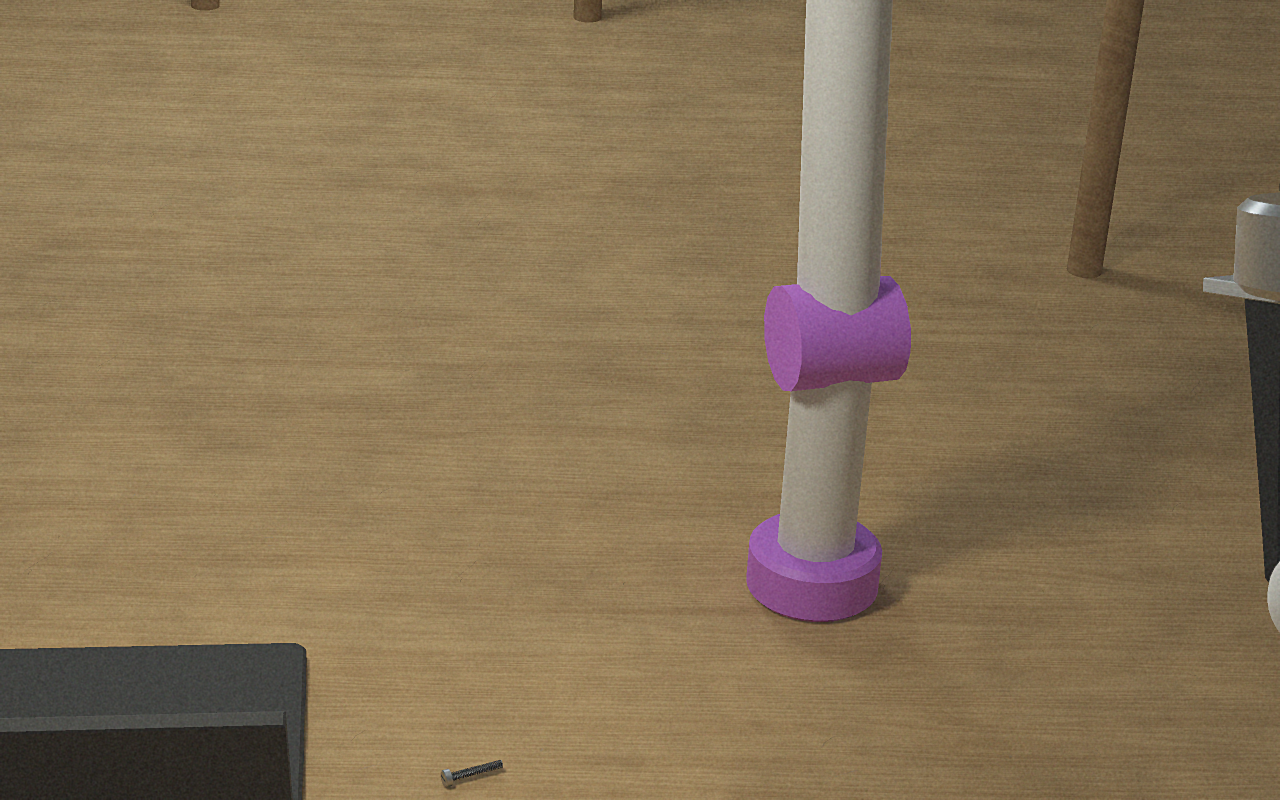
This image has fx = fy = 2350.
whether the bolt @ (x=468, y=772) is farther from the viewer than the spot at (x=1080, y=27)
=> no
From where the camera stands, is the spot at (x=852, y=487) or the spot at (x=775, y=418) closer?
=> the spot at (x=852, y=487)
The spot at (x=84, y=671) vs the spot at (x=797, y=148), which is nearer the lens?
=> the spot at (x=84, y=671)
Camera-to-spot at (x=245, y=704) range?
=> roughly 131cm
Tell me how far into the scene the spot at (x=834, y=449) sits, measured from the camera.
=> roughly 139cm
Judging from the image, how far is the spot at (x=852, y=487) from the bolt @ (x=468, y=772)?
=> roughly 30cm
